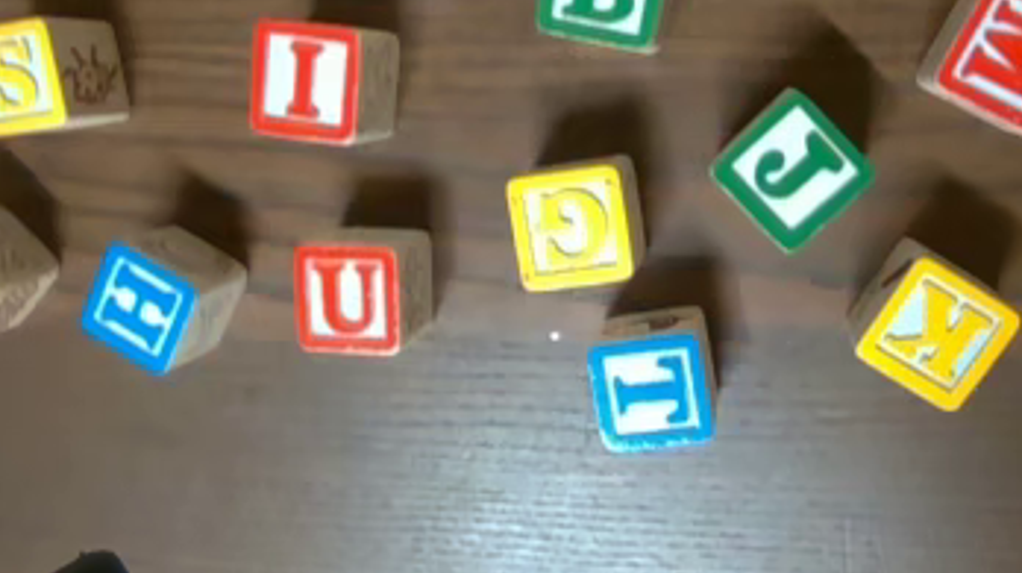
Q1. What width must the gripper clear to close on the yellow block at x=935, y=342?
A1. 30 millimeters.

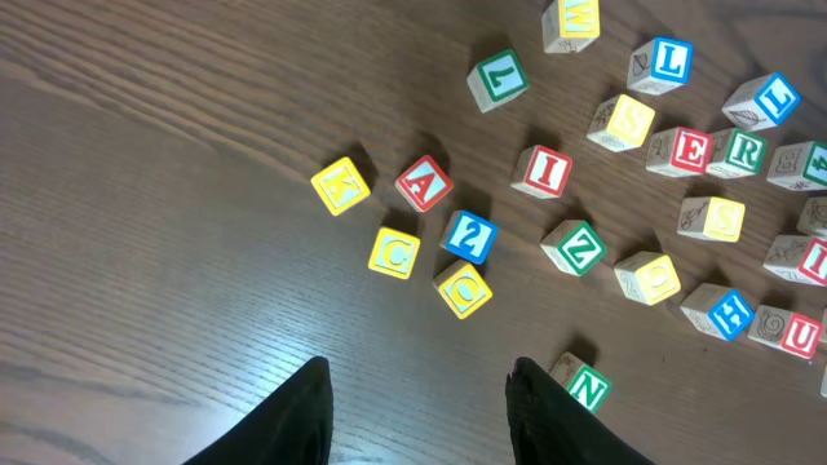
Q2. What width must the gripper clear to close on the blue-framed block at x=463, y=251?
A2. 31 millimeters.

